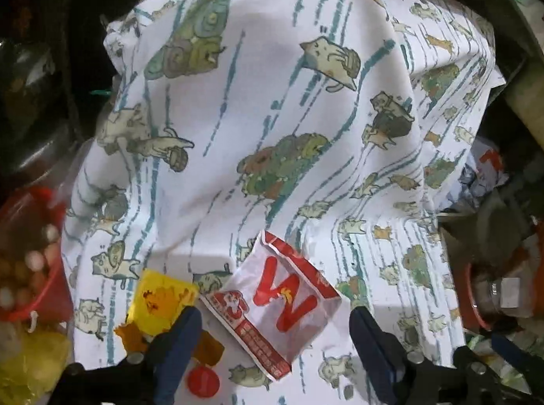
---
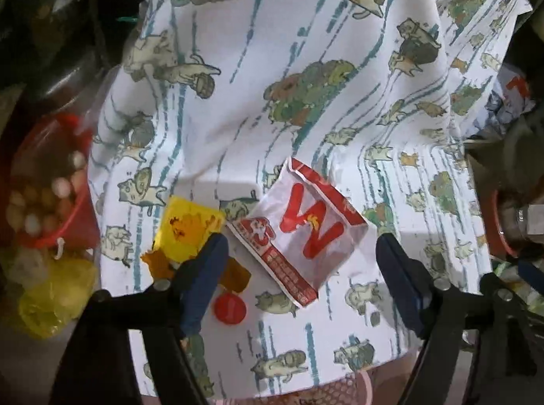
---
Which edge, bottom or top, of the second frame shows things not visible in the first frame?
bottom

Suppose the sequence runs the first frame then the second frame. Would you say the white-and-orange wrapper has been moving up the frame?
yes

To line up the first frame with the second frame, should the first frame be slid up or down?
up

